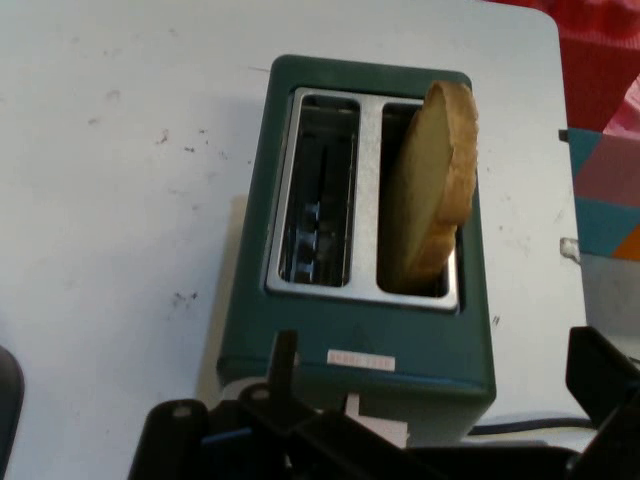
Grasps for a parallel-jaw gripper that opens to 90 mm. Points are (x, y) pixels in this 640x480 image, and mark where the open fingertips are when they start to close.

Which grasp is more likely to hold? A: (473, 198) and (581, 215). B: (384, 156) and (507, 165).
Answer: B

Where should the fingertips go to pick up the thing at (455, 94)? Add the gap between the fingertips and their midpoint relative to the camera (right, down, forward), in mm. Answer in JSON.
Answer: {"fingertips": [[406, 155], [484, 161]], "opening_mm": 40, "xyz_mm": [64, -42, 312]}

